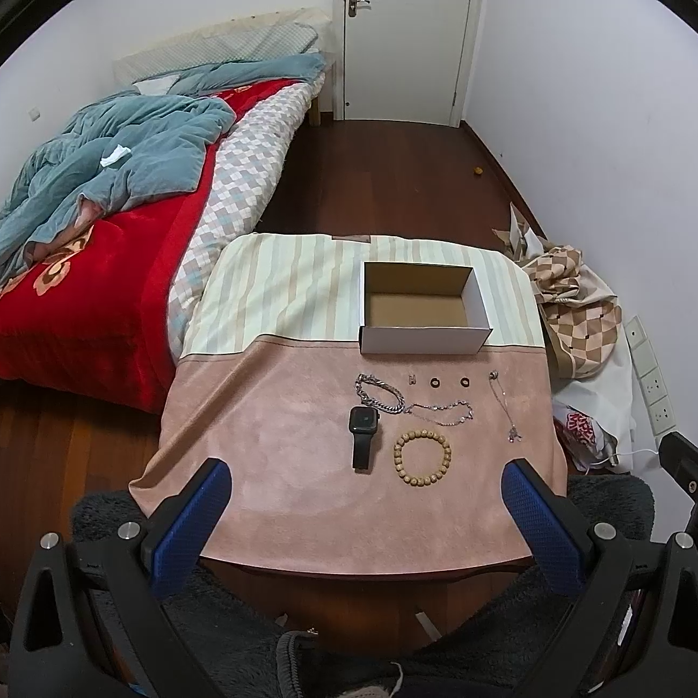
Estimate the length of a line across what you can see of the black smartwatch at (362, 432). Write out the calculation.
True size ~ 8.4 cm
Endpoints: (358, 472), (365, 406)
Apparent size = sqrt((365 - 358)**2 + (472 - 406)**2) = 66 px
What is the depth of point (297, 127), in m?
1.069
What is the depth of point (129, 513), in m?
0.317
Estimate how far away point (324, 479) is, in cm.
39.7
